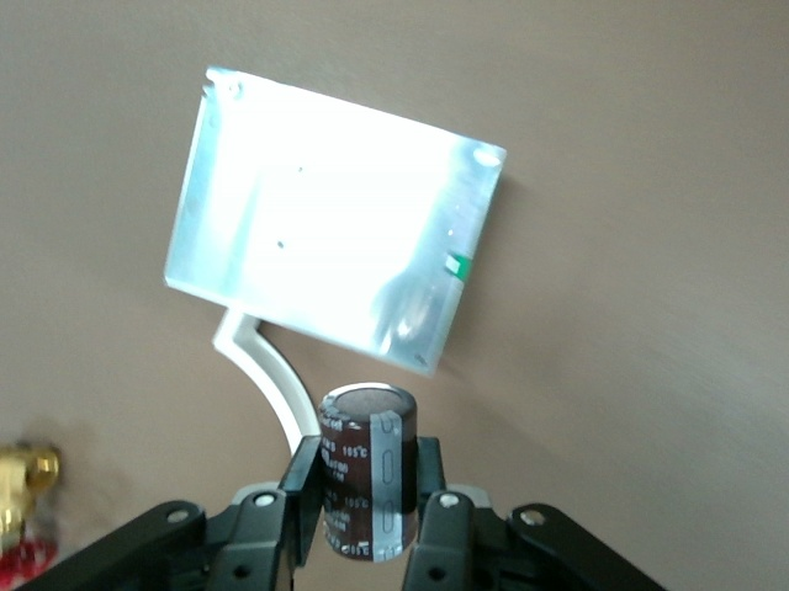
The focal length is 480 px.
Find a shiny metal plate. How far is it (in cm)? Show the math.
Pixel: (329, 218)
Edge pixels: (184, 175), (470, 263)
Span in pixels = sqrt((470 - 184)**2 + (263 - 175)**2) = 299 px
Actual span ~ 12.9 cm
Depth = focal length * actual span / span in pixels = 480 * 12.9 / 299 = 20.7 cm
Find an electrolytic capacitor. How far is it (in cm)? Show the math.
Pixel: (367, 419)
Edge pixels: (367, 383), (372, 560)
Span in pixels = sqrt((372 - 367)**2 + (560 - 383)**2) = 177 px
Actual span ~ 5.2 cm
Depth = focal length * actual span / span in pixels = 480 * 5.2 / 177 = 14.1 cm
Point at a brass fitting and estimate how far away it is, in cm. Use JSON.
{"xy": [28, 468], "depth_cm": 27.0}
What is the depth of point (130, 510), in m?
0.28
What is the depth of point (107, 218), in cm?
26.0
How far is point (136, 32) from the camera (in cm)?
24.3
